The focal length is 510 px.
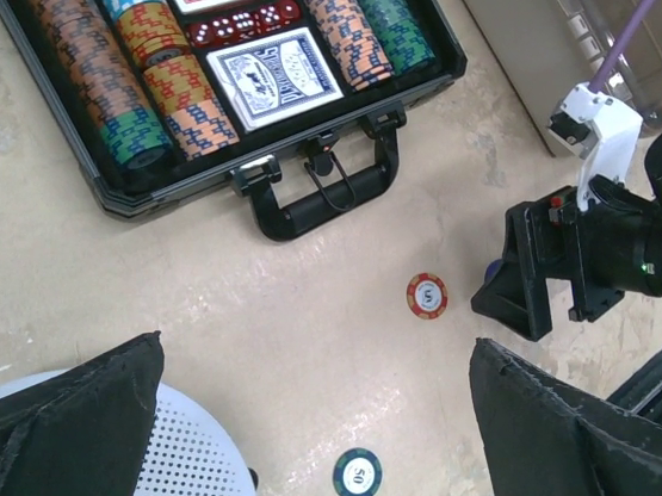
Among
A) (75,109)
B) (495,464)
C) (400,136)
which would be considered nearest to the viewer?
(495,464)

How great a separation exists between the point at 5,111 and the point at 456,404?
1.331 feet

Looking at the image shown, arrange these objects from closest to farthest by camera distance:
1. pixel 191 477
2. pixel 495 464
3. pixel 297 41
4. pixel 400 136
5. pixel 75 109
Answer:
pixel 495 464 → pixel 191 477 → pixel 75 109 → pixel 297 41 → pixel 400 136

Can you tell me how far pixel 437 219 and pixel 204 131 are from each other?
8.66 inches

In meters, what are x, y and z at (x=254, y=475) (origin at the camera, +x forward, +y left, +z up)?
(0.340, 0.051, -0.152)

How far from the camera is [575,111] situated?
0.332 metres

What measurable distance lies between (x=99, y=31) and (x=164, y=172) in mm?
99

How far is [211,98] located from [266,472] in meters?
0.268

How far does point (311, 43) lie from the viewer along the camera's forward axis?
16.52 inches

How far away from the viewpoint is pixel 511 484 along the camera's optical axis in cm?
10.9

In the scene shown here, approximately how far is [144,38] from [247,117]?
8.4 cm

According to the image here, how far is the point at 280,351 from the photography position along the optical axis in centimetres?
38.6

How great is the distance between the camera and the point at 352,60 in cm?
41.4

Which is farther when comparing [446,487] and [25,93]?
[446,487]

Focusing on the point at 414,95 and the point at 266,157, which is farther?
the point at 414,95

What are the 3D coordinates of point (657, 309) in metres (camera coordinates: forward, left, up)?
(0.551, -0.362, -0.068)

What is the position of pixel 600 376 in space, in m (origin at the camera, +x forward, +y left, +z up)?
(0.502, -0.271, -0.129)

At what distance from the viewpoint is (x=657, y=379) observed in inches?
20.75

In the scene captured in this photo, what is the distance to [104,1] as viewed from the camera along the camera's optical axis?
0.355 metres

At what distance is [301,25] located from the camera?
423mm

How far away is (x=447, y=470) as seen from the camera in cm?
41.9

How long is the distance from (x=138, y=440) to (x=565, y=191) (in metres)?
0.320

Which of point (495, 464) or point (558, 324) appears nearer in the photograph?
point (495, 464)
